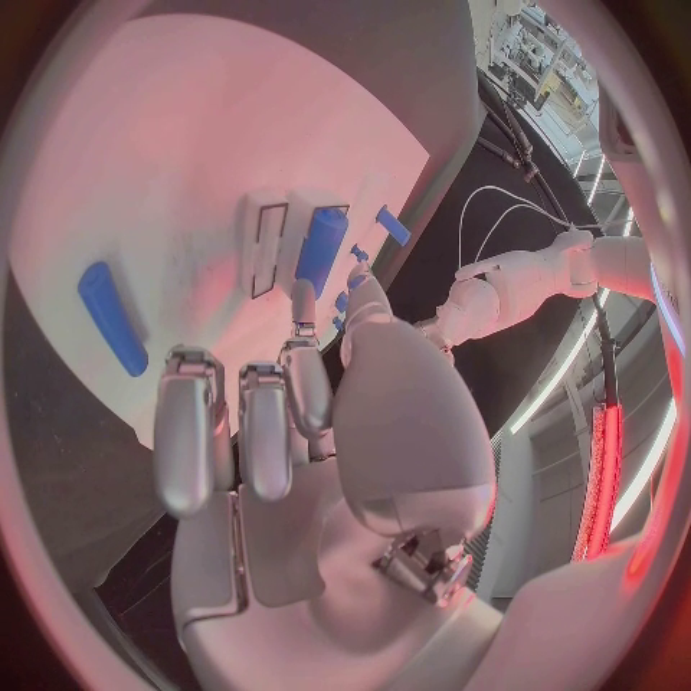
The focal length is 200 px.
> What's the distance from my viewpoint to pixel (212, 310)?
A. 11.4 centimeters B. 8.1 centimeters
A. 11.4 centimeters
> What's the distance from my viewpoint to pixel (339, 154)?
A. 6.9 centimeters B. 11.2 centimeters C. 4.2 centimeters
B. 11.2 centimeters
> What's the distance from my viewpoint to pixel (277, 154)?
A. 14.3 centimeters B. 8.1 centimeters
B. 8.1 centimeters
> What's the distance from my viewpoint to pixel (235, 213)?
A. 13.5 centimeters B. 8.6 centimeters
B. 8.6 centimeters
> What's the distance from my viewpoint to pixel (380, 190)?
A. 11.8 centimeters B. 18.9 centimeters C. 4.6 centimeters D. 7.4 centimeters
B. 18.9 centimeters
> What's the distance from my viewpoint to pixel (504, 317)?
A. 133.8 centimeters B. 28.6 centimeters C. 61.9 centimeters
B. 28.6 centimeters
